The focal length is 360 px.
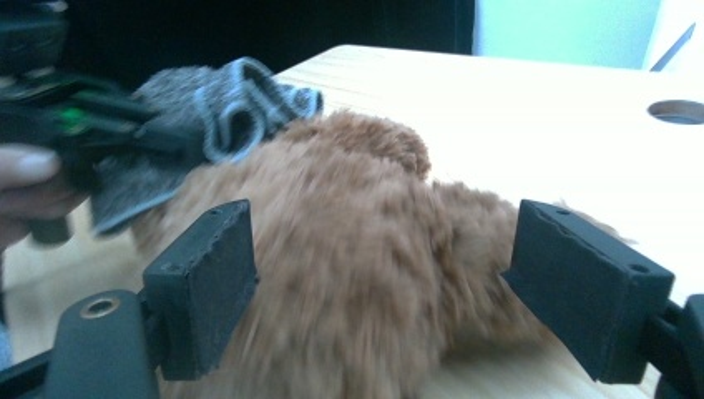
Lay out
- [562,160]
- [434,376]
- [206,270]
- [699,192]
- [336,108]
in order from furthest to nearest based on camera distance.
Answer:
[336,108] → [562,160] → [699,192] → [434,376] → [206,270]

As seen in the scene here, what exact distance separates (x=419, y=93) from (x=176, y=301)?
445 millimetres

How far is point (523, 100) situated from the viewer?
0.40 m

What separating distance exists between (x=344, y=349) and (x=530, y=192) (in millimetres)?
214

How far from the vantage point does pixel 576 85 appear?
40.4 cm

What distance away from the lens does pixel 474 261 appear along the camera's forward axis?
0.16 meters

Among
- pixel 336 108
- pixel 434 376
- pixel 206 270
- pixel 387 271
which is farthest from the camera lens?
pixel 336 108

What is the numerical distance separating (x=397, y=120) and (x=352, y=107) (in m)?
0.08

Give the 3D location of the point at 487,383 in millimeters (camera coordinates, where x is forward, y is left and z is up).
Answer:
(178, -68, -92)

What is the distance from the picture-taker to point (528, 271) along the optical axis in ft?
0.29

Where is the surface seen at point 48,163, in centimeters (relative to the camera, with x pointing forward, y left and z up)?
(19.1, 16.1, 1.9)

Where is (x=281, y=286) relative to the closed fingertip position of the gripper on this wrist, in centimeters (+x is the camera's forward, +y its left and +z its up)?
(1.2, 3.3, -2.4)

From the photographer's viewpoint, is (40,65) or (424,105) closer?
(40,65)

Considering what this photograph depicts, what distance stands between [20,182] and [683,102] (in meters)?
0.52

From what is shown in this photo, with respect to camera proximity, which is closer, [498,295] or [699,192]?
[498,295]

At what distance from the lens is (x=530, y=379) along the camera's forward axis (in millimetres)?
176

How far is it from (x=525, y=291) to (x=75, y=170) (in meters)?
0.23

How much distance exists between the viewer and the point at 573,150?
31.3 cm

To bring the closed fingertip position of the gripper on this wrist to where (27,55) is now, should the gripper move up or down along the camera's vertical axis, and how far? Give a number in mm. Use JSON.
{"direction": "up", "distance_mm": 88}

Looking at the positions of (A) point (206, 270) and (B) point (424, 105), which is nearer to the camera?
(A) point (206, 270)

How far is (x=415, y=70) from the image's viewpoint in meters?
0.53

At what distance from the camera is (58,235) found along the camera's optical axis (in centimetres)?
23.4

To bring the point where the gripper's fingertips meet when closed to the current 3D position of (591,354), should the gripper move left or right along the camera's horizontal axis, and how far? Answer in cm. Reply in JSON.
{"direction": "right", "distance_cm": 3.9}

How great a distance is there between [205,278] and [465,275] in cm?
11.9

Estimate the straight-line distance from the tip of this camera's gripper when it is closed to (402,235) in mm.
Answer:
40

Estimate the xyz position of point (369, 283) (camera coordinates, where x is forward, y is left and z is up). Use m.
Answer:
(0.139, -0.007, -0.032)

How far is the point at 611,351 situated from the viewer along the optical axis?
0.218 ft
